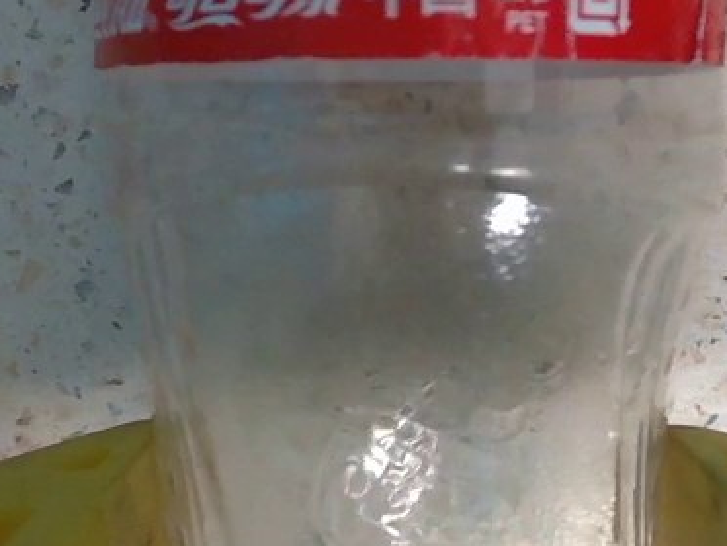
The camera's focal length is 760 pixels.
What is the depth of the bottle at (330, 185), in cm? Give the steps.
Physical size ≈ 9.0 cm
Opposite edges: (114, 185), (718, 185)
Size in pixels = 718 − 114 = 604 px
Depth = focal length × physical size ÷ size in pixels = 760 × 9.0 ÷ 604 = 11.3 cm
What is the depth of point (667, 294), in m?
0.12
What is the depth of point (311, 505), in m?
0.12
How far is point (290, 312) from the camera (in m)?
0.12
